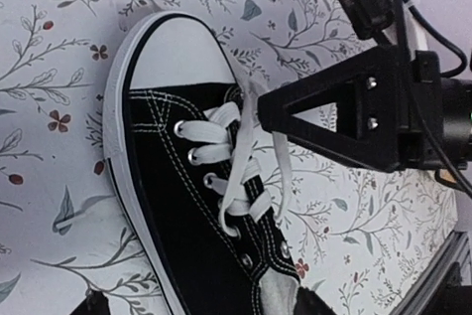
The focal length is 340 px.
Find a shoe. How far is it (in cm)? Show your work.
Pixel: (177, 123)
Edge pixels: (129, 218), (263, 186)
Span in pixels = √((263 - 129)² + (218 - 186)²) = 138 px
Real span ≈ 7.6 cm
Depth = focal length · real span / span in pixels = 340 · 7.6 / 138 = 18.7 cm
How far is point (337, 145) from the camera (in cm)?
16.6
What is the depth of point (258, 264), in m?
0.172
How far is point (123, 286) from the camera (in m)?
0.181
